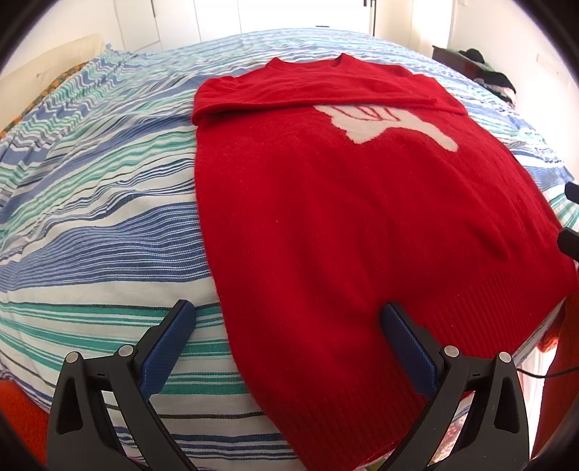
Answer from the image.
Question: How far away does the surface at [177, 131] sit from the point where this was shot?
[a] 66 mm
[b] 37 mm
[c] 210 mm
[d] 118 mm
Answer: [c] 210 mm

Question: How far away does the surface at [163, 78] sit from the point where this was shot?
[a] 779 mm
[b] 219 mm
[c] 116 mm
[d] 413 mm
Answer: [d] 413 mm

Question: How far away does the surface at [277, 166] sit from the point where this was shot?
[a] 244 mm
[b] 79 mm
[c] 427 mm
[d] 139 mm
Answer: [d] 139 mm

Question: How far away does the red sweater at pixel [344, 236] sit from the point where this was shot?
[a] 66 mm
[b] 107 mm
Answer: [b] 107 mm

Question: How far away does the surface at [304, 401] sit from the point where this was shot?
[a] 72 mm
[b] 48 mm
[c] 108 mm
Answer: [a] 72 mm

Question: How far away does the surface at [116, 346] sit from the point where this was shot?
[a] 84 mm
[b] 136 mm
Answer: [a] 84 mm

